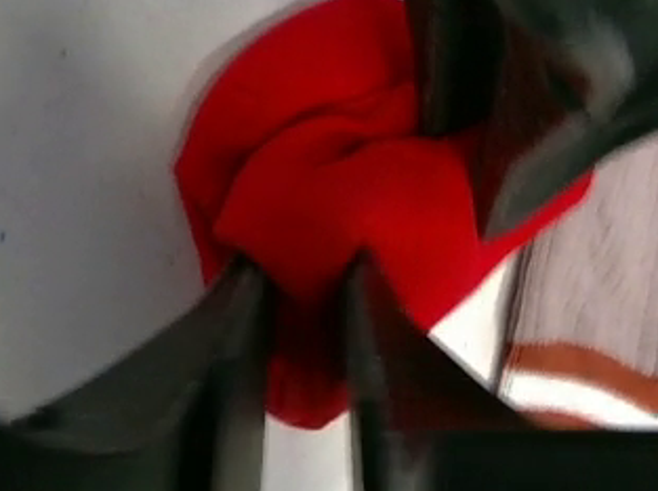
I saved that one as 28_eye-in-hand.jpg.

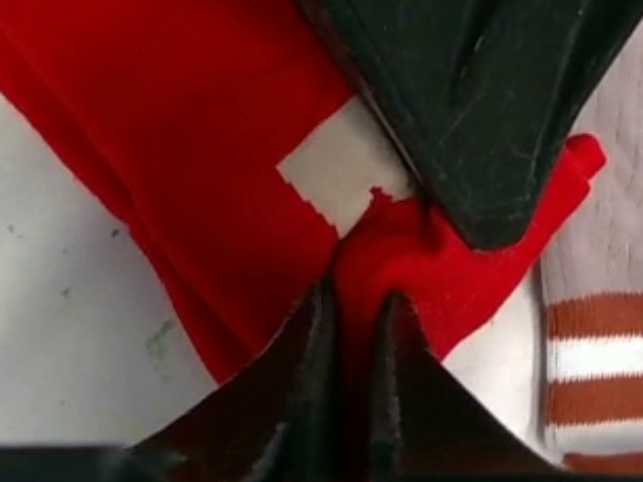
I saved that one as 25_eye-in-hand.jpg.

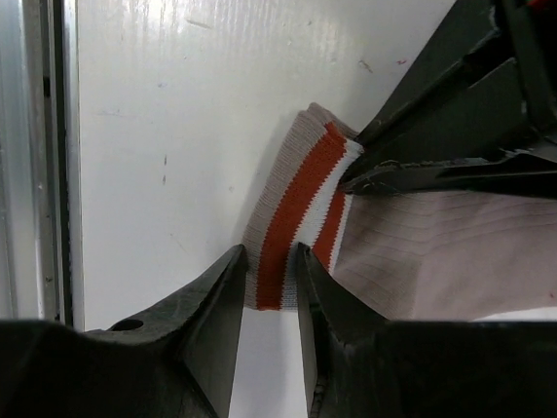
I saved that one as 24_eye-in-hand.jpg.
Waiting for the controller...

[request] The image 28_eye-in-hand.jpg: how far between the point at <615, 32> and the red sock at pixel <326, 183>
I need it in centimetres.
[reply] 8.6 cm
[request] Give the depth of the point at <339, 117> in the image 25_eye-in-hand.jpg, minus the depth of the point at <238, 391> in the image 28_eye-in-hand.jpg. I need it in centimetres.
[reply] 7.0 cm
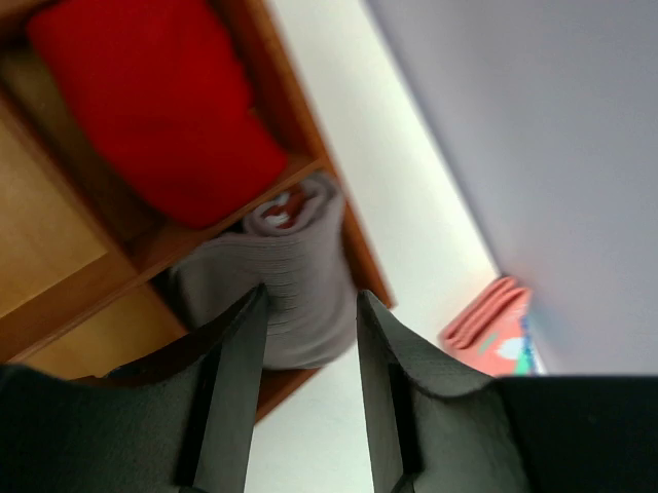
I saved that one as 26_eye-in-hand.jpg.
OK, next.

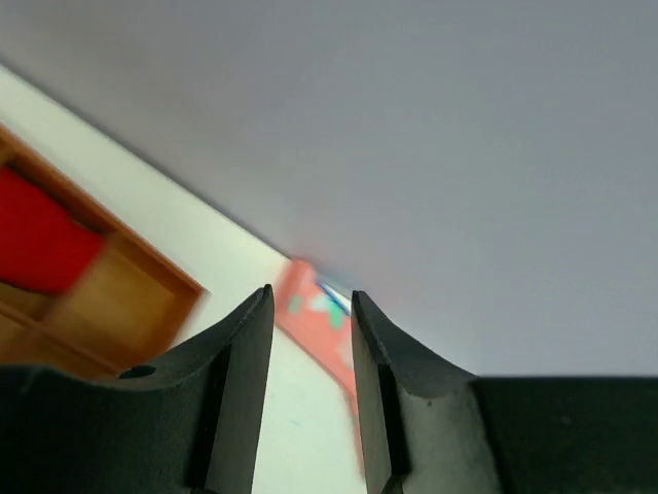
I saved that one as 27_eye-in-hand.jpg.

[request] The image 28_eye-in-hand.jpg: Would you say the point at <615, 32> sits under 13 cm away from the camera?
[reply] yes
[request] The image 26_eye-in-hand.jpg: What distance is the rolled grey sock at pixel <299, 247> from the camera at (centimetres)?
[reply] 15.3 cm
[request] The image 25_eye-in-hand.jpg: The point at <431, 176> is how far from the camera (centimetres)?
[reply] 13.9 cm
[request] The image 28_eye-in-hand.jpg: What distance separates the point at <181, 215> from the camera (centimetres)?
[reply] 15.7 cm
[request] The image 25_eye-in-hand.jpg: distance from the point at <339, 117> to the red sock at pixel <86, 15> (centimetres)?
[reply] 4.9 cm
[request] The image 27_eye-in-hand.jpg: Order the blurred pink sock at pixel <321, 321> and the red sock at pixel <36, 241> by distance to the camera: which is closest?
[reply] the red sock
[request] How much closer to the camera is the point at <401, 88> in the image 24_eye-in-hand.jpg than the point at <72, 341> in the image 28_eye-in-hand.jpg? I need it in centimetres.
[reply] 2.6 cm
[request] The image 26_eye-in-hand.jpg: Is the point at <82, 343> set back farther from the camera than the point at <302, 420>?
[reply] no
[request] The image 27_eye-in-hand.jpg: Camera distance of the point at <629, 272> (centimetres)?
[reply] 34.1 cm
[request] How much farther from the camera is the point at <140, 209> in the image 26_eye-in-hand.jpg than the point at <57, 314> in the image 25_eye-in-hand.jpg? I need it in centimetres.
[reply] 3.2 cm
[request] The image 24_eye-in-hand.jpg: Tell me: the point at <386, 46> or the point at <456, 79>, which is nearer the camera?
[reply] the point at <456, 79>
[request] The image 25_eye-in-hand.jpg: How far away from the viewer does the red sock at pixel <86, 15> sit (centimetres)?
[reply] 14.3 cm
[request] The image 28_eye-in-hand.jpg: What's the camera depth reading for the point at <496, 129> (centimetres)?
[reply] 13.1 cm
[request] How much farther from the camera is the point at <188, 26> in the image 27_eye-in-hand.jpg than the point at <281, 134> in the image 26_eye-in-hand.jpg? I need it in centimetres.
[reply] 5.8 cm
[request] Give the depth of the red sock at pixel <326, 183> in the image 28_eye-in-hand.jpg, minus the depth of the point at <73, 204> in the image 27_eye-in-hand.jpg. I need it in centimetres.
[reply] -14.1 cm
